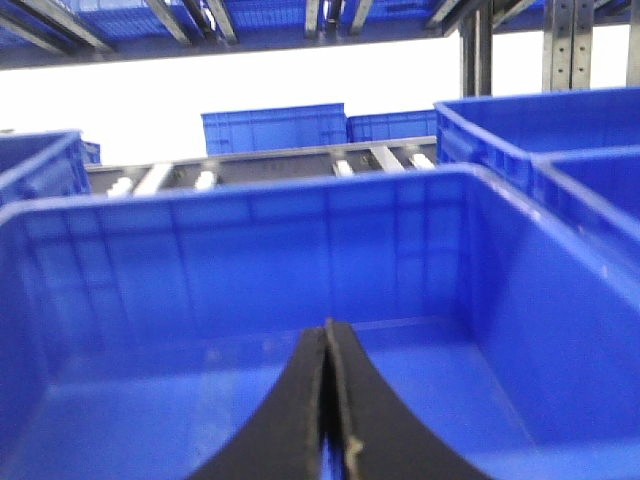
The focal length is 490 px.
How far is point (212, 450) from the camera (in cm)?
36.6
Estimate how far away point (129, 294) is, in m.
0.45
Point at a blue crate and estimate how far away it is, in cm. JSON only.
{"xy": [252, 130], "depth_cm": 128.3}
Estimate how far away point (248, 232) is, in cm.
43.8
